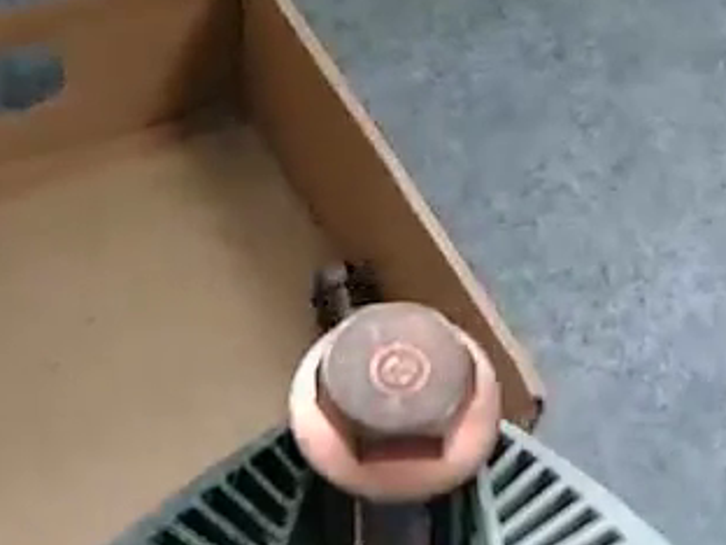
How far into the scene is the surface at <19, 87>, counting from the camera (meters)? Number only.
0.391

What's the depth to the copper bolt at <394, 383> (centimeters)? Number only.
10.5

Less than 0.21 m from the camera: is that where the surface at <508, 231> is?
No.

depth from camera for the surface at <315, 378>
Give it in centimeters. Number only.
11.2

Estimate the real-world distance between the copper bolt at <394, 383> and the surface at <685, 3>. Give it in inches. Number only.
15.3

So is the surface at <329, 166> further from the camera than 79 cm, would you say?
No.

